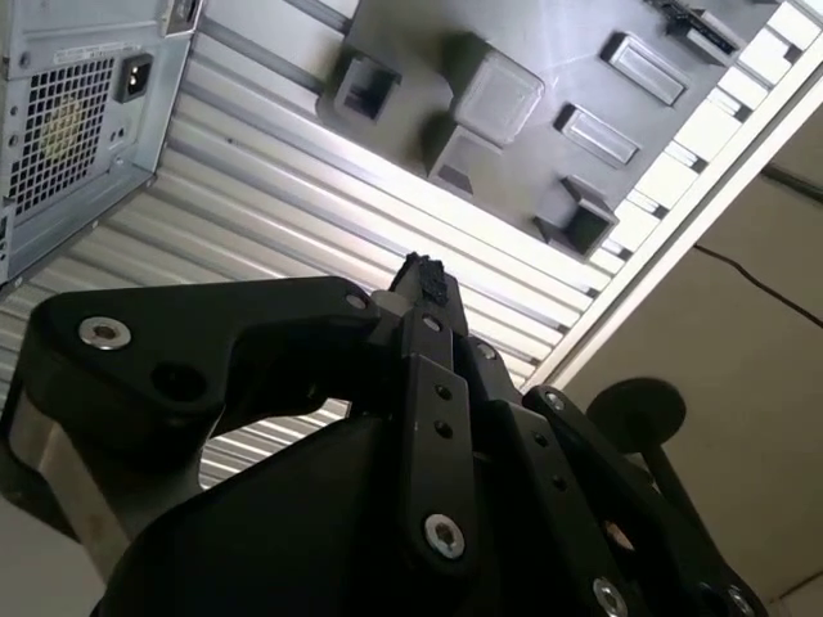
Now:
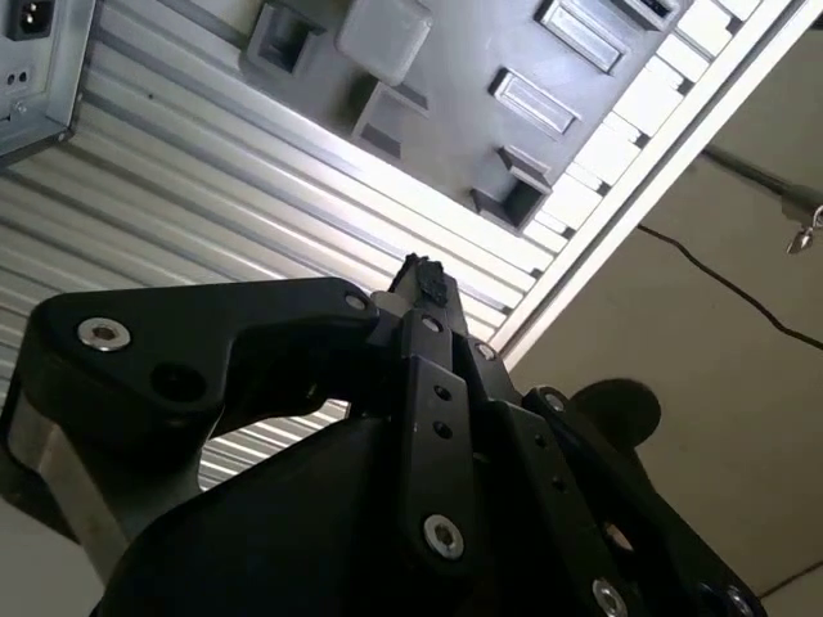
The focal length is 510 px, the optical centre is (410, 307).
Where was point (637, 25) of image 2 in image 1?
[701, 60]
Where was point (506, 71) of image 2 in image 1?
[572, 107]
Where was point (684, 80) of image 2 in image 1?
[743, 107]
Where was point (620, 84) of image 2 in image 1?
[682, 115]
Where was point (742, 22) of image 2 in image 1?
[801, 52]
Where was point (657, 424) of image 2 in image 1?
[682, 422]
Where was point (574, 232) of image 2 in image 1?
[631, 253]
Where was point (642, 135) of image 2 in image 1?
[700, 161]
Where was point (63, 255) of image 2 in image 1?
hidden
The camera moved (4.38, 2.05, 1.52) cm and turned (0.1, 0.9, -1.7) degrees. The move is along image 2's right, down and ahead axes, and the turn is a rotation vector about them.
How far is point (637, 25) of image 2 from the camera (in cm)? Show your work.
Same point in image 1: (701, 60)
Lens distortion: small
Corrected for the turn = (701, 60) rotated by (-0.1, -0.9, 1.7) degrees = (697, 72)
Parallax in x = 697 - 637 = 60 px
Pixels from centre = 697 - 410 = 287 px
Depth = (focal length · move right - pixels from centre · move ahead) / parallax = (510 · 4.38 - 287 · 1.52) / 60 = (2233.8 - 436.24) / 60 = 1797.56 / 60 = 30.0 cm
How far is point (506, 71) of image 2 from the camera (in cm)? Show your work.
Same point in image 1: (572, 107)
Lens distortion: small
Corrected for the turn = (572, 107) rotated by (-0.1, -0.9, 1.7) degrees = (569, 114)
Parallax in x = 569 - 506 = 63 px
Pixels from centre = 569 - 410 = 159 px
Depth = (focal length · move right - pixels from centre · move ahead) / parallax = (510 · 4.38 - 159 · 1.52) / 63 = (2233.8 - 241.68) / 63 = 1992.12 / 63 = 31.6 cm
